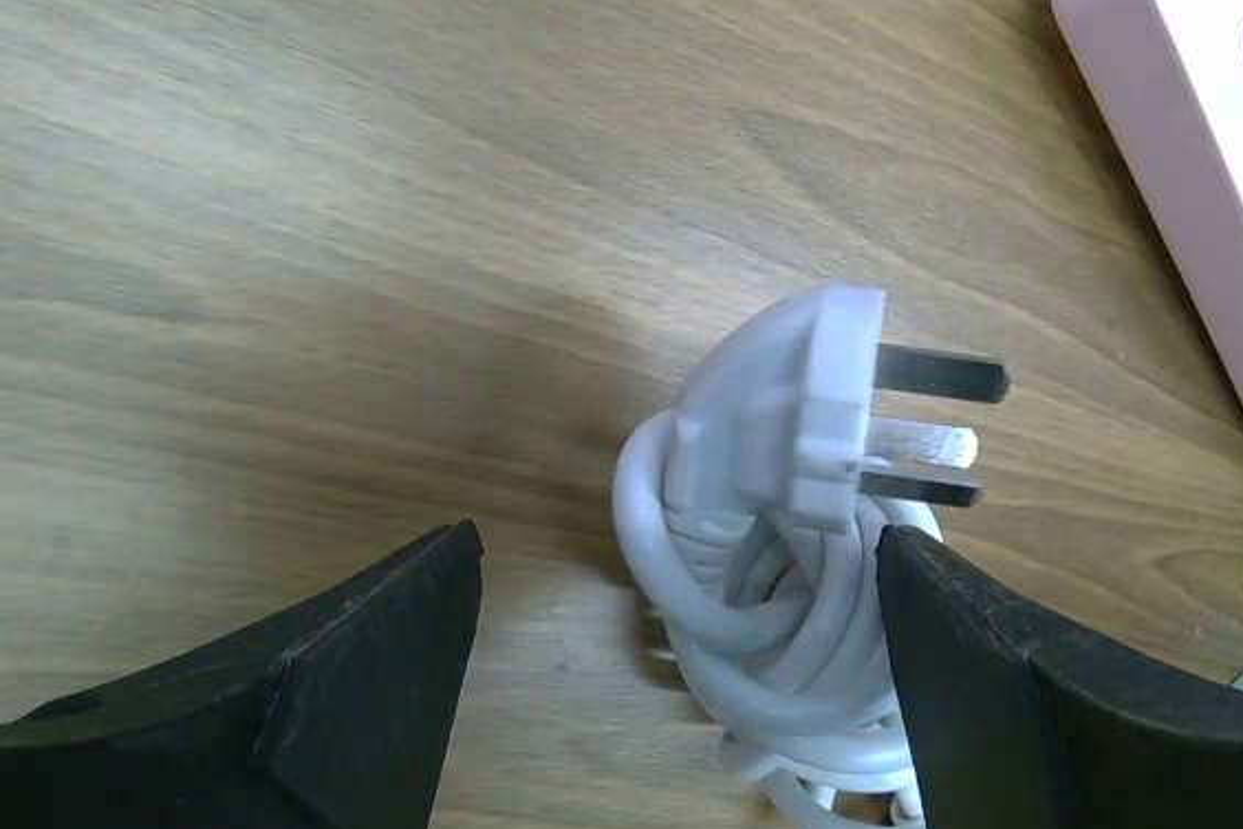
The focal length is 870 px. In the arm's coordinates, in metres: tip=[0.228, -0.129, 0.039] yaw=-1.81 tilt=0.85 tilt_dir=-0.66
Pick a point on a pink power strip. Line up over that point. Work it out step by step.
Pink power strip: pixel (1193, 7)
Where the gripper would land: (677, 542)
Error right in the picture ≈ 0.114 m
Error up in the picture ≈ 0.103 m
Picture right, in the arm's axes = (cos(yaw), sin(yaw)) = (cos(-1.81), sin(-1.81)) = (-0.237, -0.972)
Picture up, in the arm's axes = (-sin(yaw), cos(yaw)) = (0.972, -0.237)
Move = error right × picture right + error up × picture up = 0.114 × (-0.237, -0.972) + 0.103 × (0.972, -0.237) = (0.073, -0.135) m
Target = tip + move = (0.228, -0.129) + (0.073, -0.135) = (0.301, -0.264) m
Length of the move = √(0.073² + (-0.135)²) = 0.153 m
Lined up already (within 0.02 m)? 0.153 ≥ 0.02, so no
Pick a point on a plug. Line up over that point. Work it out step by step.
Plug: pixel (776, 431)
Where the gripper would land: (677, 542)
Error right in the picture ≈ 0.007 m
Error up in the picture ≈ 0.021 m
Picture right, in the arm's axes = (cos(yaw), sin(yaw)) = (cos(-1.81), sin(-1.81)) = (-0.237, -0.972)
Picture up, in the arm's axes = (-sin(yaw), cos(yaw)) = (0.972, -0.237)
Move = error right × picture right + error up × picture up = 0.007 × (-0.237, -0.972) + 0.021 × (0.972, -0.237) = (0.019, -0.012) m
Target = tip + move = (0.228, -0.129) + (0.019, -0.012) = (0.247, -0.141) m
Length of the move = √(0.019² + (-0.012)²) = 0.022 m
Lined up already (within 0.02 m)? 0.022 ≥ 0.02, so no
